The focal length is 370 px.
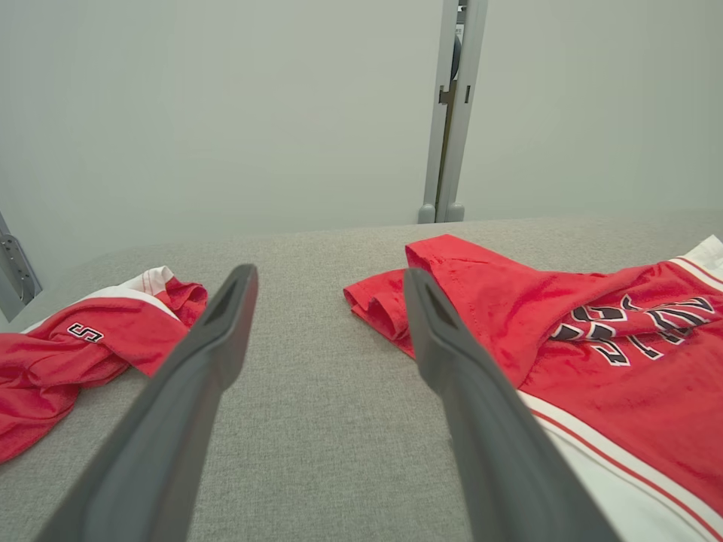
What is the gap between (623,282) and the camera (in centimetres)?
34.4

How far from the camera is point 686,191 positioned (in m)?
0.98

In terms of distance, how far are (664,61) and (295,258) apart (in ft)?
2.98

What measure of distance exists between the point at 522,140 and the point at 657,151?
340 millimetres

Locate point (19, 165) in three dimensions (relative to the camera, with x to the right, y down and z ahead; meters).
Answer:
(-0.720, -0.222, 0.677)

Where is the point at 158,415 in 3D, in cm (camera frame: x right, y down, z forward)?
(-3.5, 2.5, 6.0)

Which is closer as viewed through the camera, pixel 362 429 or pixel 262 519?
pixel 262 519

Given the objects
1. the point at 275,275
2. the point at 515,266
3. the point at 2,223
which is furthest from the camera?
the point at 2,223

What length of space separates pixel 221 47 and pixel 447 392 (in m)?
0.77

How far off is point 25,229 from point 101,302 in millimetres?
765

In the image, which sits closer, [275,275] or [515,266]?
[515,266]

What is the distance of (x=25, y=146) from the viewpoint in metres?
0.66

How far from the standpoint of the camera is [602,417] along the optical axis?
252mm

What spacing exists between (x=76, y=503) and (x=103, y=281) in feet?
1.39

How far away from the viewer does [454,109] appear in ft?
2.60

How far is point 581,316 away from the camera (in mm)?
322

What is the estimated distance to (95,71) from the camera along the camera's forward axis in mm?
622

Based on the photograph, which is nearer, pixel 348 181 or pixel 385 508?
pixel 385 508

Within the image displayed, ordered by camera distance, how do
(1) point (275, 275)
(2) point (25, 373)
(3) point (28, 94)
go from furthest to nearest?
(3) point (28, 94) > (1) point (275, 275) > (2) point (25, 373)

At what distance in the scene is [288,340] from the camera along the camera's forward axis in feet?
1.01

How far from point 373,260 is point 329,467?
237mm

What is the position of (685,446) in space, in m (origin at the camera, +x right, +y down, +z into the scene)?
(0.194, 0.106, 0.237)

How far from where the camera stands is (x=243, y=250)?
440mm
